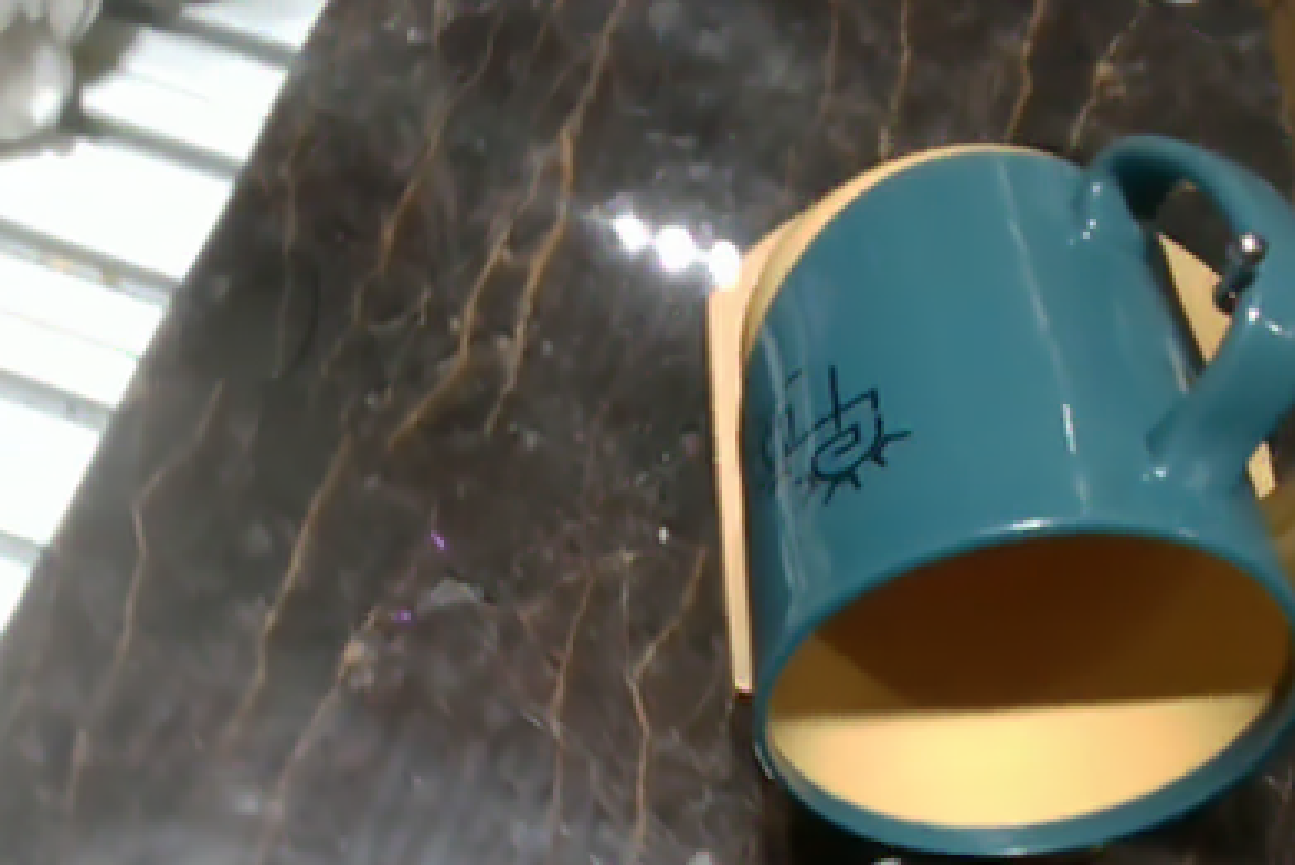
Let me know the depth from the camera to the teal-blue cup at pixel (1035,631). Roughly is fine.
28cm.
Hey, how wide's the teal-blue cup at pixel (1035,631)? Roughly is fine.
8cm.
